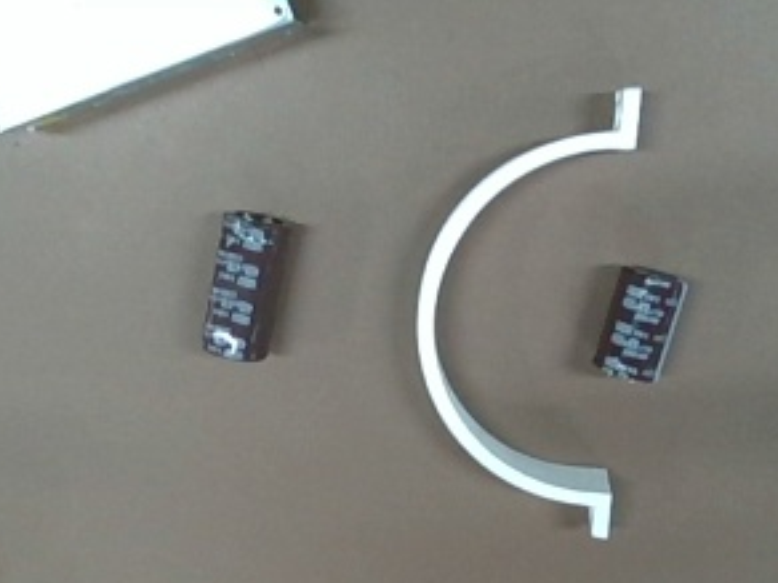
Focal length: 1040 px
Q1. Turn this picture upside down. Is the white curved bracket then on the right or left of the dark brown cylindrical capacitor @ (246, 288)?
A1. left

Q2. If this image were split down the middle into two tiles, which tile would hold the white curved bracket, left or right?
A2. right

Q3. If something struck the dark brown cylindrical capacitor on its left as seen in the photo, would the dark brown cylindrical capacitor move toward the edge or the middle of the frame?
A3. the middle

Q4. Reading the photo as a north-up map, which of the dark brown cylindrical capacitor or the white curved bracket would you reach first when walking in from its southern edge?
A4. the white curved bracket

